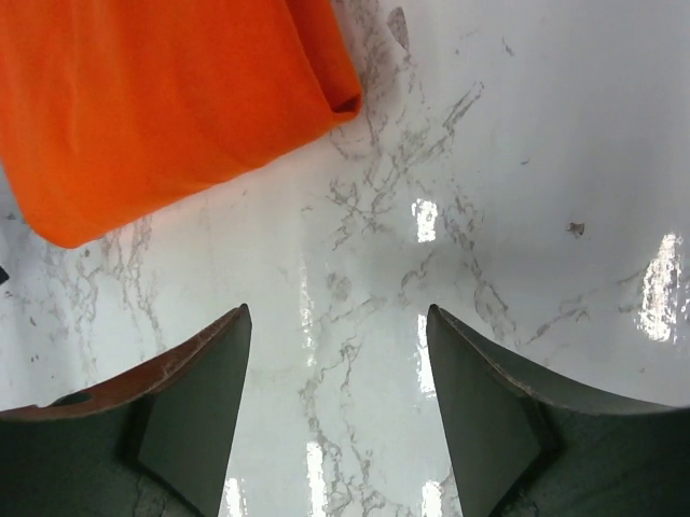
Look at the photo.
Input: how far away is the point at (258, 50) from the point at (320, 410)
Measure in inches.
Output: The distance is about 6.4 in.
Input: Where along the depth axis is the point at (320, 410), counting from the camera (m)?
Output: Roughly 0.209 m.
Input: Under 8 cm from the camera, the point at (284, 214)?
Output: No
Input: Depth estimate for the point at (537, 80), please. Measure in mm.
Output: About 135 mm from the camera.
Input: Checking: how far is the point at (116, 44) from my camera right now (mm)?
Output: Approximately 158 mm.
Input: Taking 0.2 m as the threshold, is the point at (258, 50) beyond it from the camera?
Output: No
